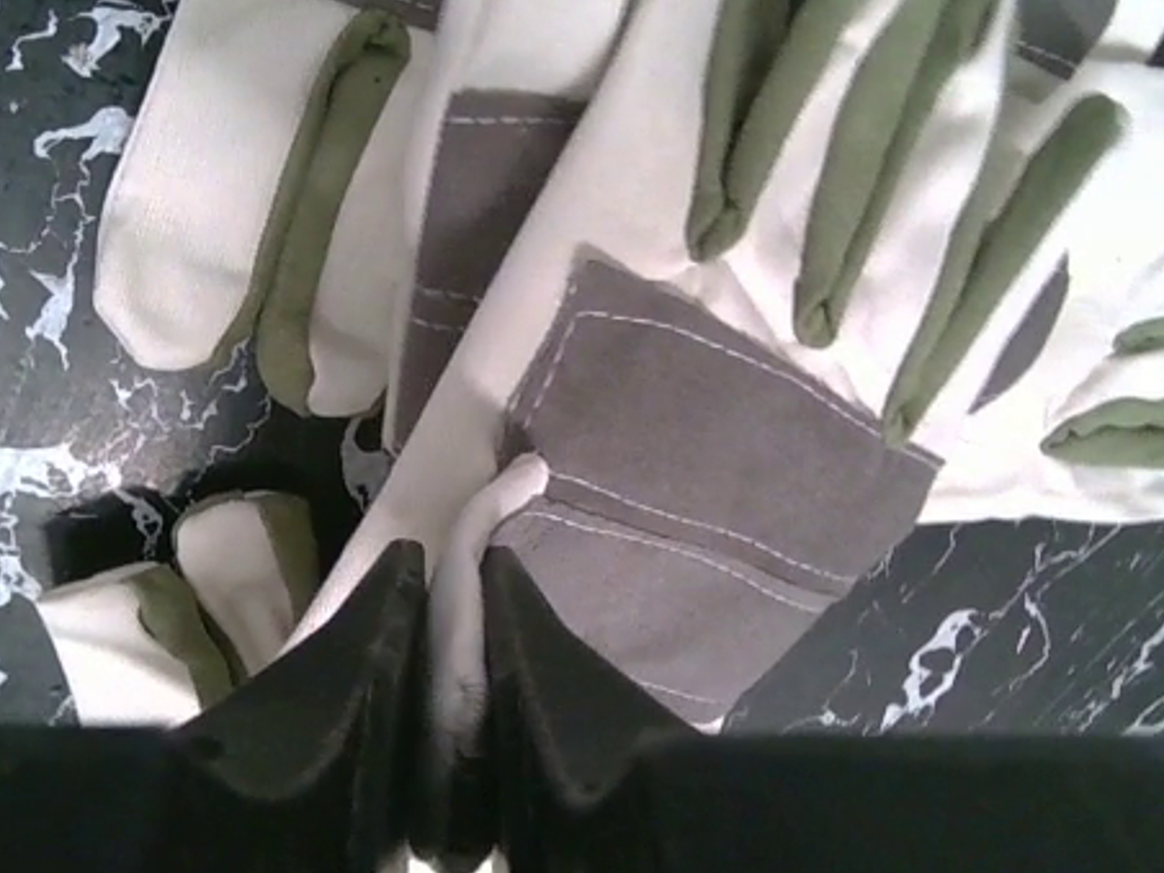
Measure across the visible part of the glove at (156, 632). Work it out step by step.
Physical size ≈ 6.7 cm
Edge pixels: (70, 683), (313, 542)
Size in the image = √((313 − 70)² + (683 − 542)²) = 281 px
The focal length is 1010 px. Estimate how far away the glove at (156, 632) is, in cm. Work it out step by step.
Depth = focal length × physical size / size in the image = 1010 × 6.7 / 281 = 24.1 cm
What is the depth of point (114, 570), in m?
0.245
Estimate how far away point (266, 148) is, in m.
0.201
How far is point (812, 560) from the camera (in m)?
0.208
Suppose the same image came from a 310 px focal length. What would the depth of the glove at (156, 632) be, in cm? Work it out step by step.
Depth = focal length × physical size / size in the image = 310 × 6.7 / 281 = 7.4 cm
